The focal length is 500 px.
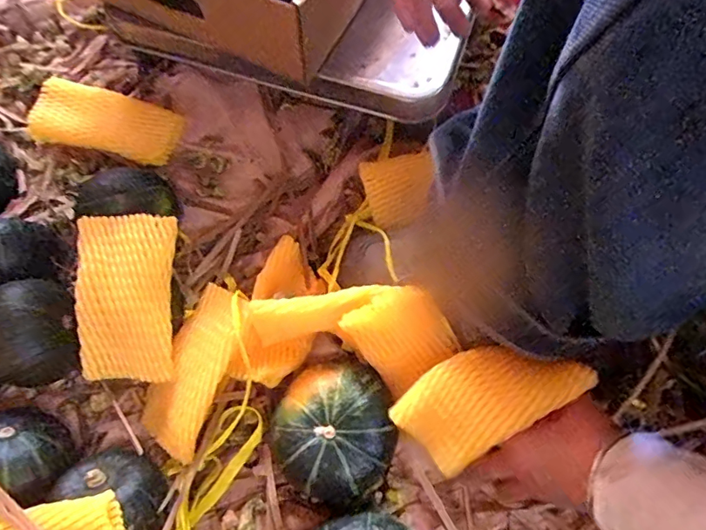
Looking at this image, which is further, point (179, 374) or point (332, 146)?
point (332, 146)

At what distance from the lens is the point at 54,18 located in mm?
588

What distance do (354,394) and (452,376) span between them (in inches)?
3.13

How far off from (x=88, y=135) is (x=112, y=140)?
25mm

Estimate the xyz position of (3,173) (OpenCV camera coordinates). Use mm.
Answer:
(-349, -91, 502)

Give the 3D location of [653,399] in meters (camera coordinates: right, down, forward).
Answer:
(0.245, 0.110, 0.410)

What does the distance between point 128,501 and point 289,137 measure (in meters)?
0.360

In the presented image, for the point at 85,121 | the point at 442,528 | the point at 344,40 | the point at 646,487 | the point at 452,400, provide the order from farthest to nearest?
the point at 85,121, the point at 344,40, the point at 442,528, the point at 452,400, the point at 646,487

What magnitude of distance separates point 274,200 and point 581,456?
1.197 feet

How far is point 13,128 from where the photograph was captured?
1.803 ft

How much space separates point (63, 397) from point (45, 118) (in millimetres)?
276

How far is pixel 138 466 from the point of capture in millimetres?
396

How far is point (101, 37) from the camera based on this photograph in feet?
1.879

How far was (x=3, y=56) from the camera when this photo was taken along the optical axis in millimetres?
570

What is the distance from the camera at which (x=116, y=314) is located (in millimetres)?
398

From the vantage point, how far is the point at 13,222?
17.34 inches

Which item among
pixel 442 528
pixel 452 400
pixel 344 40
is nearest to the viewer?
pixel 452 400

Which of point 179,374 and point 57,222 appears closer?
point 179,374

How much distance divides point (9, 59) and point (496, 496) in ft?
2.246

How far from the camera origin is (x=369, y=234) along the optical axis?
459 mm

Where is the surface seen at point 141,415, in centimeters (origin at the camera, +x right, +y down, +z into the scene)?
(-18.7, 13.3, 44.3)

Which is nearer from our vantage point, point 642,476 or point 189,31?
point 642,476

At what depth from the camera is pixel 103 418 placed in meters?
0.436
